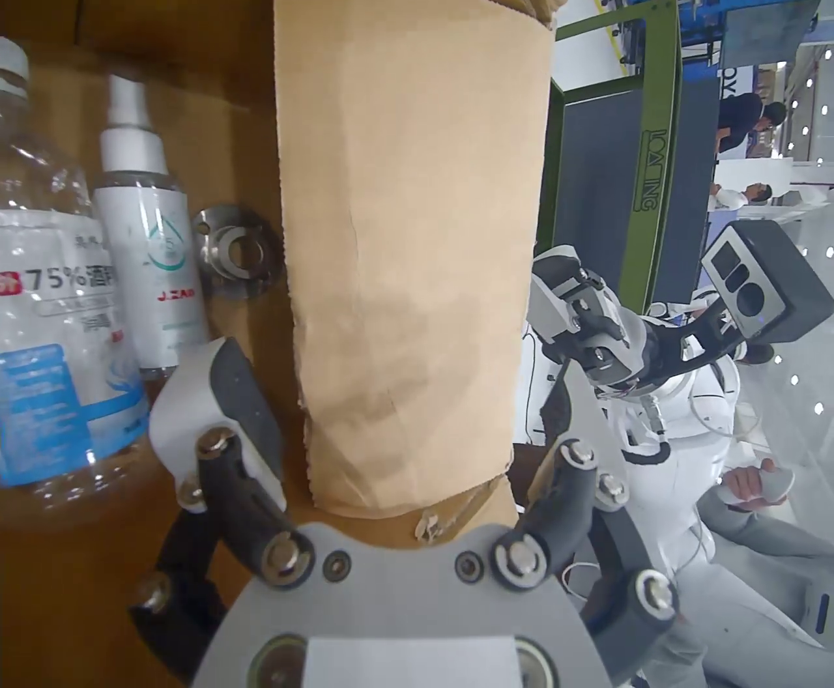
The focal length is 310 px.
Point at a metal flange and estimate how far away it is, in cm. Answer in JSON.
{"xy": [235, 248], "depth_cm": 17.7}
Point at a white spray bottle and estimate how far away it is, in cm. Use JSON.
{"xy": [146, 242], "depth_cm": 13.4}
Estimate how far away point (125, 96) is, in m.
0.12
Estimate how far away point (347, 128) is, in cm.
11.1
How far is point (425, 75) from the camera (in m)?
0.12
